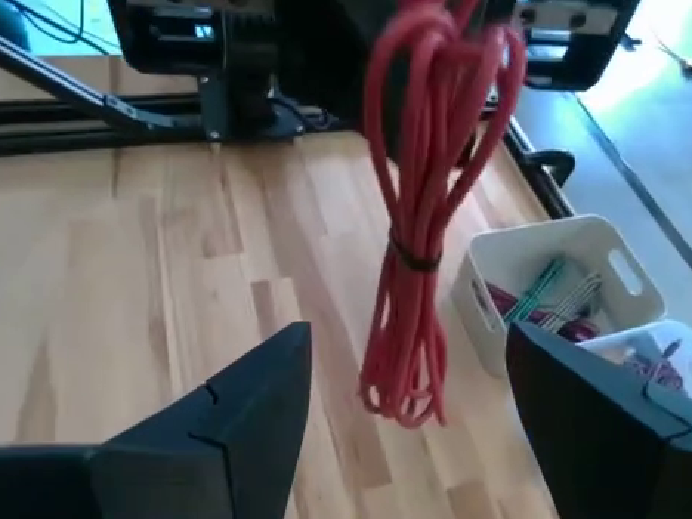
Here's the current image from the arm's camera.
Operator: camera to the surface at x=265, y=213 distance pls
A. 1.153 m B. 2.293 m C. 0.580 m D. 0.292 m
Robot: C
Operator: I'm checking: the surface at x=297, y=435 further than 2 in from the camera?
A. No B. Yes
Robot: B
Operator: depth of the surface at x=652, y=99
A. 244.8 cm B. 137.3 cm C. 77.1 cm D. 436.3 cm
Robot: A
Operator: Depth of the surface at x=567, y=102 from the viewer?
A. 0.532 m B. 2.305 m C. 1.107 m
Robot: B
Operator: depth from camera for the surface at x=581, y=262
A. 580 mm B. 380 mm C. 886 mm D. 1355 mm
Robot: A
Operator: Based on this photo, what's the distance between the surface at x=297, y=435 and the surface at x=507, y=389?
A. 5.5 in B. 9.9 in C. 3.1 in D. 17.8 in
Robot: D
